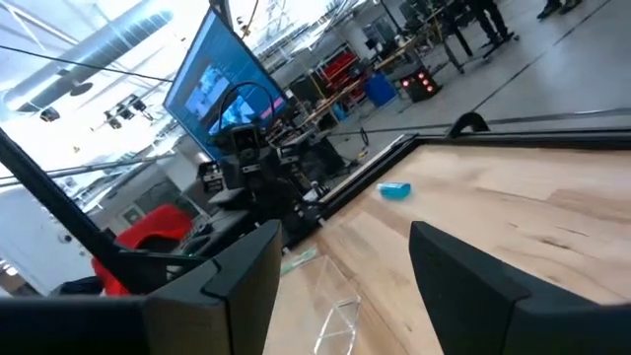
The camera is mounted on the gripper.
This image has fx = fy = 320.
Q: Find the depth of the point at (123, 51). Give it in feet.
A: 11.7
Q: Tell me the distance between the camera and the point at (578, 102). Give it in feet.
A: 7.2
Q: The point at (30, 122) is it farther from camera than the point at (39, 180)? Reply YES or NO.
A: YES
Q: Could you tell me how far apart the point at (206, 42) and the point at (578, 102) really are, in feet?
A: 8.1
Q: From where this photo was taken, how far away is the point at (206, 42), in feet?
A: 3.8
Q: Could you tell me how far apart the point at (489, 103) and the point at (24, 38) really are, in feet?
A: 15.4
